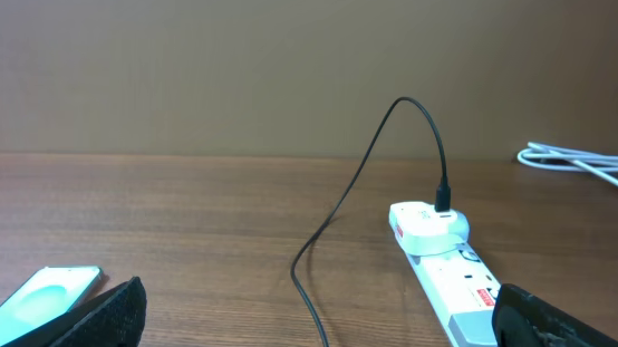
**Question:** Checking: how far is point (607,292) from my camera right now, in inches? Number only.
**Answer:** 13.4

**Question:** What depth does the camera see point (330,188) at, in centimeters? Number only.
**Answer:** 54.4

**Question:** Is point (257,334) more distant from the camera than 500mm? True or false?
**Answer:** false

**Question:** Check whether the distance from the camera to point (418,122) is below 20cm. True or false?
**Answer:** false

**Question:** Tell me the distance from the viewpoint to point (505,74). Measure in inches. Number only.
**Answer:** 22.0

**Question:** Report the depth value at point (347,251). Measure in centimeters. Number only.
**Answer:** 40.9

